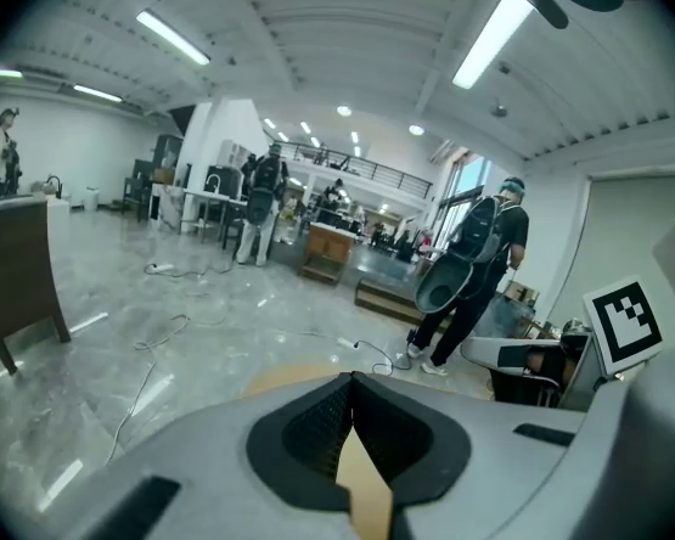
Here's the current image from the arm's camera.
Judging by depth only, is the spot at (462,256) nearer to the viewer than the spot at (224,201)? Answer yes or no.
Yes.
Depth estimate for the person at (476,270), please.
Approx. 1.04m.
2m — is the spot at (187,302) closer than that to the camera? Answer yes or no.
Yes.
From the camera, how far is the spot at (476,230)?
Approx. 1.06m.
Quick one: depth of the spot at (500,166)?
Approx. 2.02m.
